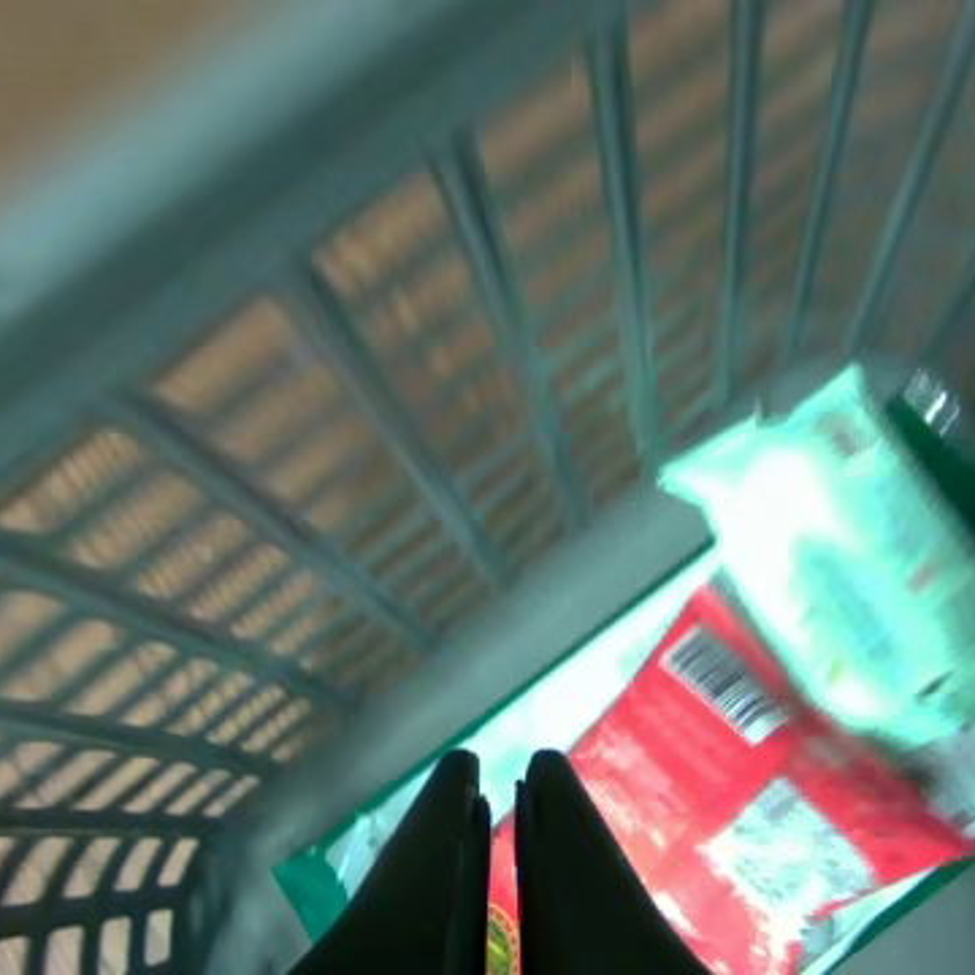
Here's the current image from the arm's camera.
Input: Would the centre of the photo get closer to the red pack if the red pack were nudged slightly rightward?
Output: no
Input: If the white-green pouch were dragged vertically to the bottom of the photo, would the bottom-right quarter contain it?
Output: yes
Input: Would someone who claims the red pack lies left of the image centre be mistaken?
Output: yes
Input: Because of the white-green pouch, which side of the frame is the risky lane, right or left?
Output: right
